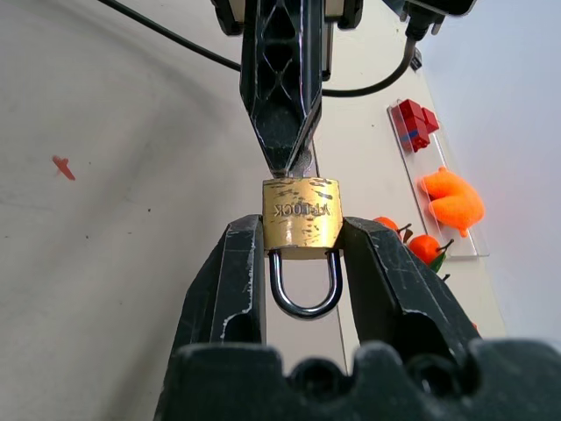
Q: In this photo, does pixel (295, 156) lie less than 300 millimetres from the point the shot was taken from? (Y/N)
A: Y
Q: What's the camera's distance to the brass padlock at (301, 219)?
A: 100 millimetres
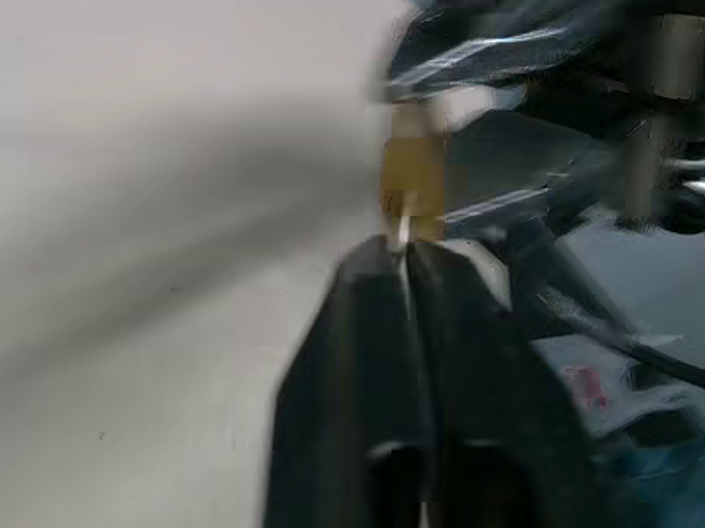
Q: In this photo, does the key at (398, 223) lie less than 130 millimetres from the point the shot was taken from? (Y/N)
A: Y
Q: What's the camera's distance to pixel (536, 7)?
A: 102 millimetres
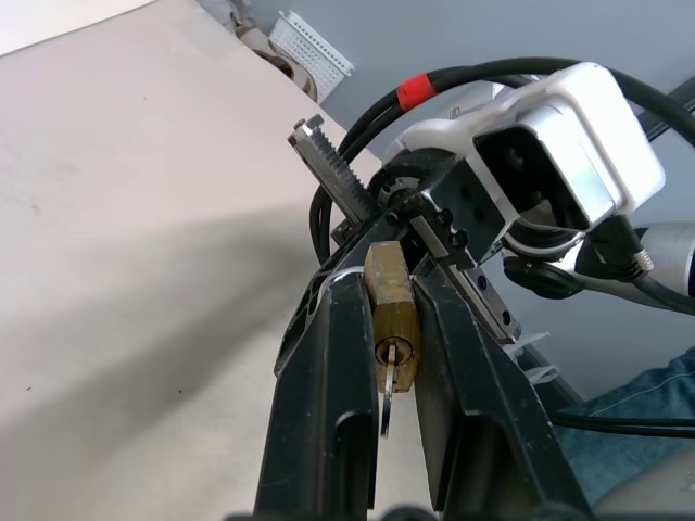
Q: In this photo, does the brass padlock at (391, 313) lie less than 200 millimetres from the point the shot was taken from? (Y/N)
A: Y
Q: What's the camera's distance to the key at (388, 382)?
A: 85 millimetres
